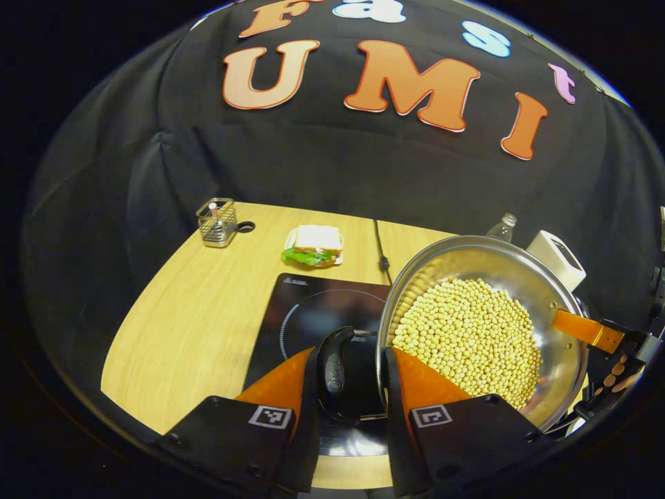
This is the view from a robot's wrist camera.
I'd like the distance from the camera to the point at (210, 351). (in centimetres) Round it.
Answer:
29
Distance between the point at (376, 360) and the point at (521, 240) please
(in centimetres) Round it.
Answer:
88
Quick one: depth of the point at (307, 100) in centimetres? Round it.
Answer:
49
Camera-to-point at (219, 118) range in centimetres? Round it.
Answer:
52
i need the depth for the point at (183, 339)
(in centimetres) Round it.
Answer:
30
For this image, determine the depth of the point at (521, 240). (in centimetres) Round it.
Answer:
63
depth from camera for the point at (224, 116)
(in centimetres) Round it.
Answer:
52
